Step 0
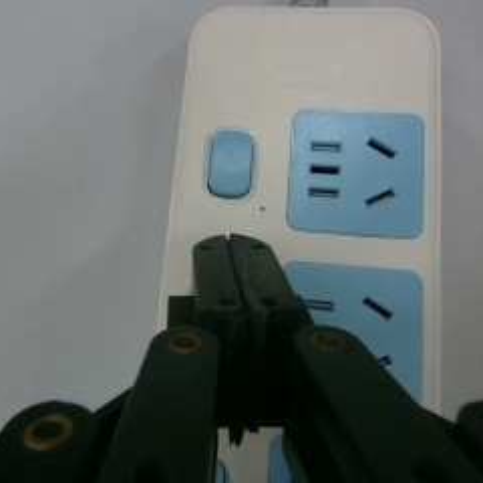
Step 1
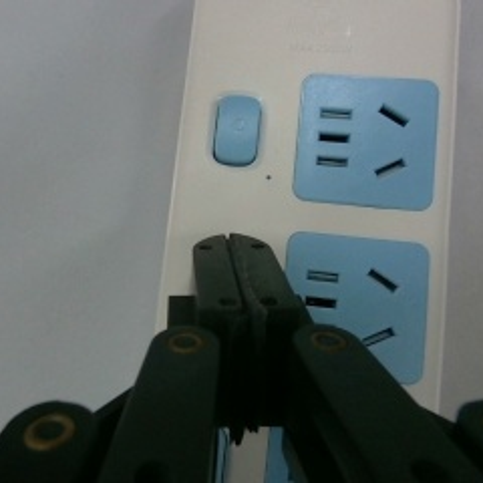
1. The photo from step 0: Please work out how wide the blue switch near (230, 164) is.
My estimate is 1.2cm.
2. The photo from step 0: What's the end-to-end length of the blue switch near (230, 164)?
Maybe 1.9cm.
